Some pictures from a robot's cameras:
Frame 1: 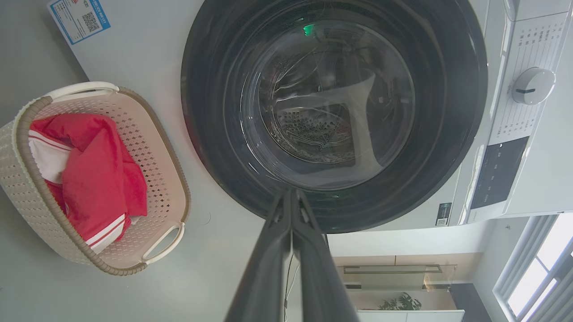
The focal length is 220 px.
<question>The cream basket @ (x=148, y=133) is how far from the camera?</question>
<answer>The camera is separated from the cream basket @ (x=148, y=133) by 393 mm.</answer>
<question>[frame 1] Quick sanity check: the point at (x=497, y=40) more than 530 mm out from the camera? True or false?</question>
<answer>false</answer>
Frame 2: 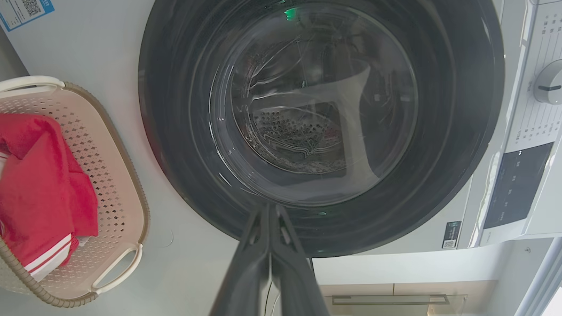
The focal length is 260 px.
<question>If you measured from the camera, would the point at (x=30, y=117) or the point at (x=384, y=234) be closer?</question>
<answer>Of the point at (x=384, y=234) and the point at (x=30, y=117), the one nearer the lens is the point at (x=30, y=117).</answer>
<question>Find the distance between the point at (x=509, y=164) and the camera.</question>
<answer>The point at (x=509, y=164) sits 423 mm from the camera.</answer>
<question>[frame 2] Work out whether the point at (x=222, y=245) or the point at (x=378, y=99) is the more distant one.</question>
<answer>Between the point at (x=222, y=245) and the point at (x=378, y=99), the more distant from the lens is the point at (x=222, y=245).</answer>
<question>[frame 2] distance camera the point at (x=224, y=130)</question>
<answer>The point at (x=224, y=130) sits 409 mm from the camera.</answer>
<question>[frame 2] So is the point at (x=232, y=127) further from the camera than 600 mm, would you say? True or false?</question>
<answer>false</answer>
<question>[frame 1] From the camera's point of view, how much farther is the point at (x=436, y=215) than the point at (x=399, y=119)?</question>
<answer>Subtracting the depth of the point at (x=399, y=119) from that of the point at (x=436, y=215) gives 111 mm.</answer>
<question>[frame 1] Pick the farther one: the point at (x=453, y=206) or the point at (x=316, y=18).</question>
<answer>Comparing the point at (x=316, y=18) and the point at (x=453, y=206), the more distant object is the point at (x=453, y=206).</answer>
